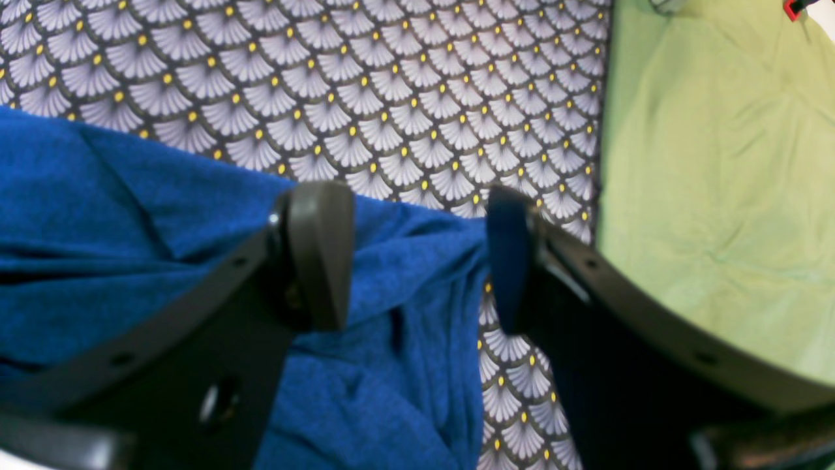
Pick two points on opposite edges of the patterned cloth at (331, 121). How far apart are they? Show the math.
True size ≈ 36.6 cm
Opposite edges: (85, 121), (599, 121)
Size in pixels = 599 - 85 = 514 px
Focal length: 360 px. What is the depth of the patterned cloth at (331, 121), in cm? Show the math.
Distance = focal length * true size / size in pixels = 360 * 36.6 / 514 = 25.6 cm
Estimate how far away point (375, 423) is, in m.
0.189
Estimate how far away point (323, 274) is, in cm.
8.6
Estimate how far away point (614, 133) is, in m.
0.313
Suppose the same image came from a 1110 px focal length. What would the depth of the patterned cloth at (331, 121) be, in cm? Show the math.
Distance = focal length * true size / size in pixels = 1110 * 36.6 / 514 = 79.0 cm
